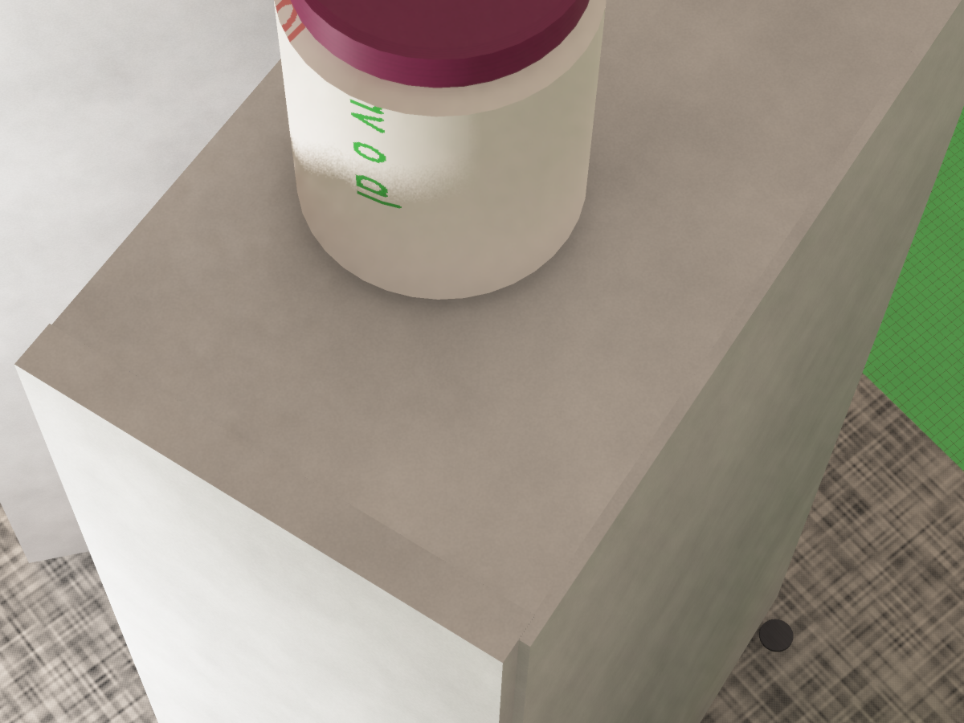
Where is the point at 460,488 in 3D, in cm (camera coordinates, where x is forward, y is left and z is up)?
(53.9, 0.6, -3.4)

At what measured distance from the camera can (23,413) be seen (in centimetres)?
105.6

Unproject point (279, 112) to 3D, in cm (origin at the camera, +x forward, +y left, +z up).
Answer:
(59.7, 6.0, 7.4)

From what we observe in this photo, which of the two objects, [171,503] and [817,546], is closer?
[171,503]

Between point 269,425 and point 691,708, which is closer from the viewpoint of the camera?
point 269,425

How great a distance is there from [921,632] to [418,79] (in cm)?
81.4

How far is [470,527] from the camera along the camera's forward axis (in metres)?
0.53

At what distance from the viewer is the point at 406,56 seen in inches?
18.48

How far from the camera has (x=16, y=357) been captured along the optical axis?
3.299 ft

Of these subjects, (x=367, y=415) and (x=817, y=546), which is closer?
(x=367, y=415)

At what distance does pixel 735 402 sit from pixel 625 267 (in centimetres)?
7.7

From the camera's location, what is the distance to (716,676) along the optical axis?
1107 mm

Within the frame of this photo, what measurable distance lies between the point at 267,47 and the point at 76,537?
46.0 cm

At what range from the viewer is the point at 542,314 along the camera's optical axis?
0.56 m

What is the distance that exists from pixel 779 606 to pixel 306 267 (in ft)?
2.31

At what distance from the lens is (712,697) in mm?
1162

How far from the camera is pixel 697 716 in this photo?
1138mm
